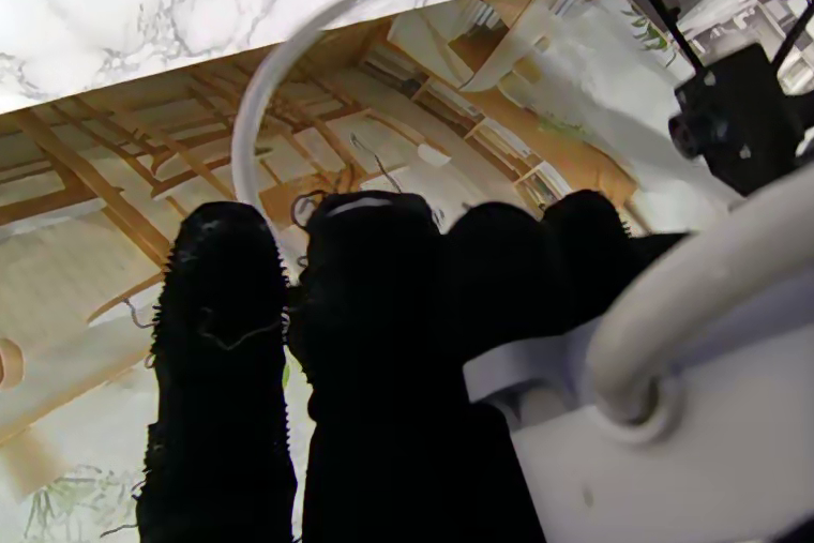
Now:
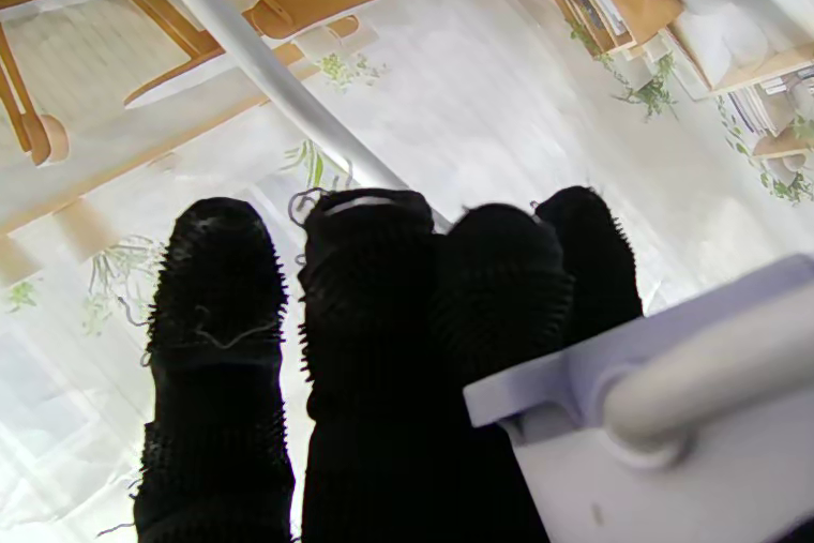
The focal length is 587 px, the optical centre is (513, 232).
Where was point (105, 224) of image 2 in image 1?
[52, 455]
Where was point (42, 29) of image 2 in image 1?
[12, 252]
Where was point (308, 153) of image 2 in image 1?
hidden
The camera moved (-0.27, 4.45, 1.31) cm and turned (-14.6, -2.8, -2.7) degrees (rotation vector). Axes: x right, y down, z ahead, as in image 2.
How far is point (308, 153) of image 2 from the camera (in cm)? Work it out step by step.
In image 1: hidden, so can't triangulate
Depth ≈ 60.6 cm
